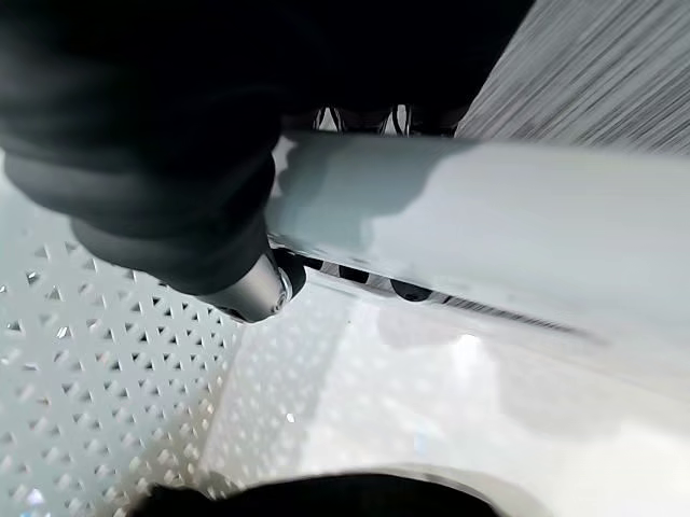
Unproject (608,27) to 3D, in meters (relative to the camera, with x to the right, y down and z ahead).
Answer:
(0.534, -0.475, 0.638)

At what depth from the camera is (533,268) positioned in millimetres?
70

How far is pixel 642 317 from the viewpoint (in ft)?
0.20

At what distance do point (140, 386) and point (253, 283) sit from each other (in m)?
0.17

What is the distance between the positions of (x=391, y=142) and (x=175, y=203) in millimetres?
52

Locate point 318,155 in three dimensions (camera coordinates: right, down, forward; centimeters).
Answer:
(-0.3, -3.1, 8.9)

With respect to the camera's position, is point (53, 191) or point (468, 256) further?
point (468, 256)

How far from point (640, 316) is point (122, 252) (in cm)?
9.6

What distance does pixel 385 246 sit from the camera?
8.3 centimetres

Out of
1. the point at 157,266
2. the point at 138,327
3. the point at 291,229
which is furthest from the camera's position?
the point at 138,327

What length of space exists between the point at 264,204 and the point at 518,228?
5.3cm

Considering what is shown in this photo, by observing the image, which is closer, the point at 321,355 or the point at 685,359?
the point at 685,359

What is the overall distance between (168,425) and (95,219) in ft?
0.74

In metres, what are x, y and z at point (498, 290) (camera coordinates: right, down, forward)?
(0.038, 0.003, 0.077)

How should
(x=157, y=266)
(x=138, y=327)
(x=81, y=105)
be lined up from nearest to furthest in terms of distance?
(x=81, y=105)
(x=157, y=266)
(x=138, y=327)

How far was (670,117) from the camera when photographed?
59.1 cm

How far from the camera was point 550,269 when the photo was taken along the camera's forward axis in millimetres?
68

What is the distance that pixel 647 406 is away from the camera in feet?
0.45

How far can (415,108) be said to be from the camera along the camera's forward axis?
0.306ft

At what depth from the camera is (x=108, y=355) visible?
0.19 meters

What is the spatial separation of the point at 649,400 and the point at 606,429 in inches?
0.81

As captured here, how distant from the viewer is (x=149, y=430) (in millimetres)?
225

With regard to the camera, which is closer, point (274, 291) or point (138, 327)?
point (274, 291)
